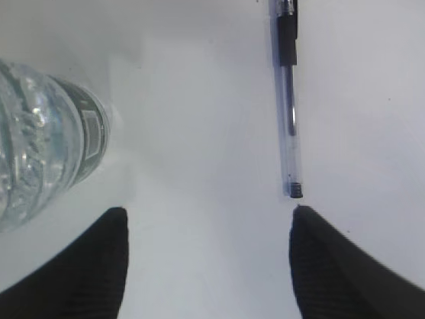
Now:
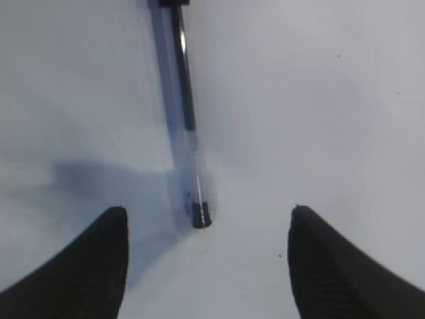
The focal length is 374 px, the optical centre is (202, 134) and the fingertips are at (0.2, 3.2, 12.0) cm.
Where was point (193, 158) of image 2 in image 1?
[293, 153]
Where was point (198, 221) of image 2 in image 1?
[293, 194]
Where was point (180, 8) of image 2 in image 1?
[291, 66]
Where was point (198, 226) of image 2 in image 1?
[293, 196]
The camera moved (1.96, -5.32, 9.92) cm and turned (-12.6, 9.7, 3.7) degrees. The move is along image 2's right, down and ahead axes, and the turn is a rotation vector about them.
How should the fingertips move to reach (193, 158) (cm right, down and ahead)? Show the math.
Same point in image 1: (293, 153)
Lens distortion: small
Without the rotation = (293, 153) rotated by (12.6, -9.7, -3.7) degrees = (227, 67)
Parallax in y = 67 - 158 = -91 px
Pixels from centre = 67 - 134 = -67 px
Depth = (focal length * move down - pixels from centre * move ahead) / parallax = (374 * (-5.32) - (-67) * 9.92) / (-91) = (-1989.68 - (-664.64)) / (-91) = -1325.04 / (-91) = 14.6 cm
Right of the camera = (x - centre x) * depth / focal length = (193 - 202) * 14.6 / 374 = -0.4 cm
Down from the camera = (y - centre y) * depth / focal length = (158 - 134) * 14.6 / 374 = 0.9 cm
From the fingertips = (right, down, depth) - fingertips = (-0.4, 0.9, 14.6) - (0.2, 3.2, 12.0) = (-0.6, -2.3, 2.6) cm
Between the fingers? no
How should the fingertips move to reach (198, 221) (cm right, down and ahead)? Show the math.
Same point in image 1: (293, 194)
Lens distortion: small
Without the rotation = (293, 194) rotated by (12.6, -9.7, -3.7) degrees = (228, 107)
Parallax in y = 107 - 221 = -114 px
Pixels from centre = 107 - 134 = -27 px
Depth = (focal length * move down - pixels from centre * move ahead) / parallax = (374 * (-5.32) - (-27) * 9.92) / (-114) = (-1989.68 - (-267.84)) / (-114) = -1721.84 / (-114) = 15.1 cm
Right of the camera = (x - centre x) * depth / focal length = (198 - 202) * 15.1 / 374 = -0.2 cm
Down from the camera = (y - centre y) * depth / focal length = (221 - 134) * 15.1 / 374 = 3.5 cm
From the fingertips = (right, down, depth) - fingertips = (-0.2, 3.5, 15.1) - (0.2, 3.2, 12.0) = (-0.4, 0.3, 3.1) cm
Between the fingers? no
